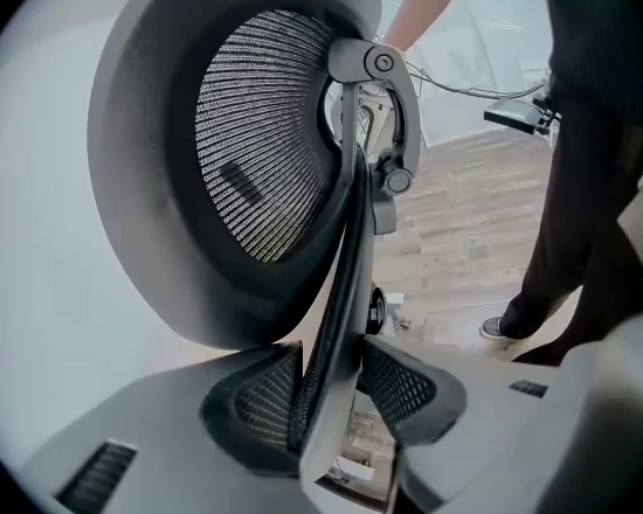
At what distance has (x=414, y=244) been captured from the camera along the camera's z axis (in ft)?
4.031

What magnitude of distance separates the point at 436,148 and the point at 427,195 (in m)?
1.071

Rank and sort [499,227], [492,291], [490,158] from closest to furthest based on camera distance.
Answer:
[492,291] → [499,227] → [490,158]

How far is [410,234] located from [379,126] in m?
1.211

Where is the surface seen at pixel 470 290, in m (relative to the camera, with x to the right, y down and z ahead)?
(0.839, 0.198, 0.800)

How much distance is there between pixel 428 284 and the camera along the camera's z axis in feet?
3.232

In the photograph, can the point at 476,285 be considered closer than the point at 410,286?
Yes

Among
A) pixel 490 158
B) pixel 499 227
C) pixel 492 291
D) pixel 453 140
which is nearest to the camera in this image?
pixel 492 291

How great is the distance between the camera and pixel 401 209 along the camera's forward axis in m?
1.543

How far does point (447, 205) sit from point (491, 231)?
46.4cm

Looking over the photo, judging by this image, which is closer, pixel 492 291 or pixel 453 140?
pixel 492 291

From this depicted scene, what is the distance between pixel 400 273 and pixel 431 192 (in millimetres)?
934

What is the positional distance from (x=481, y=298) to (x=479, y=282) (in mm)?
103

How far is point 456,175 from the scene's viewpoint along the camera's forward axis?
1.354 metres

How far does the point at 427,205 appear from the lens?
4.520 feet

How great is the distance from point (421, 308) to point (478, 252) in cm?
52.5

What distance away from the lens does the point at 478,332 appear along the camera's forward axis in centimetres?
65.6

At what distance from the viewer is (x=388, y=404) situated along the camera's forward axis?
0.227ft

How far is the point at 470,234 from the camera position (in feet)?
3.195

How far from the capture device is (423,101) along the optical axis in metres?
1.616

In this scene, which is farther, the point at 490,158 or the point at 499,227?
the point at 490,158

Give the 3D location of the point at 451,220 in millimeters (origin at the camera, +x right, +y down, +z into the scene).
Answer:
(996, -279, 1133)

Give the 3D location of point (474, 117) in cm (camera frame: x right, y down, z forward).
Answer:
(189.0, -176.4, 137.7)
